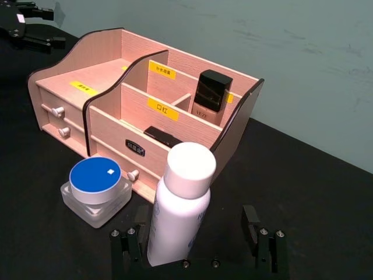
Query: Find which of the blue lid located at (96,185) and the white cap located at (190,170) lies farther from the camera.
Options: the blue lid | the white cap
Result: the blue lid
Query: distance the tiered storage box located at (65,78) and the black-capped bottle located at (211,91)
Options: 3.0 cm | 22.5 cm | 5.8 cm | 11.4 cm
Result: 22.5 cm
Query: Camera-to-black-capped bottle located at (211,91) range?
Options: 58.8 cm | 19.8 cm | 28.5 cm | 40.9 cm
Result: 28.5 cm
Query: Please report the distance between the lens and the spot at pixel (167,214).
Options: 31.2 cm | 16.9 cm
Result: 16.9 cm
